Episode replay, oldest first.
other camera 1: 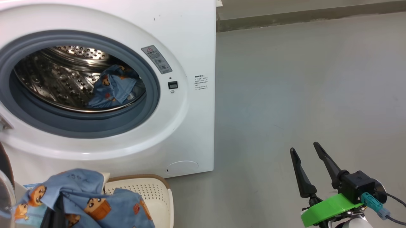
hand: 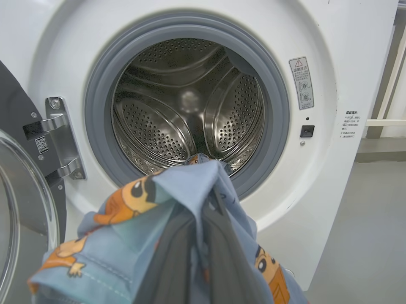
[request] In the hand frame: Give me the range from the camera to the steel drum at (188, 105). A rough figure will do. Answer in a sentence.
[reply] It's roughly 661 millimeters from the lens.
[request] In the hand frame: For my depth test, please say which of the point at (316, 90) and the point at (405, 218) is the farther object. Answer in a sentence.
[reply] That would be the point at (405, 218).
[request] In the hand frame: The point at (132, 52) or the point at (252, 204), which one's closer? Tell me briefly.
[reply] Should be the point at (132, 52).
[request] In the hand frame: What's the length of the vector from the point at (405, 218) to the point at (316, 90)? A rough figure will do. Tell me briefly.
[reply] Looks like 841 millimeters.
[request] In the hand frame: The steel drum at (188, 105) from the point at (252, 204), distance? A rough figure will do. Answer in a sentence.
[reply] It comes to 378 millimeters.
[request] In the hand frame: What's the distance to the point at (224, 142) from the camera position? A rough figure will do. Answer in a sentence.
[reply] It's 751 millimeters away.
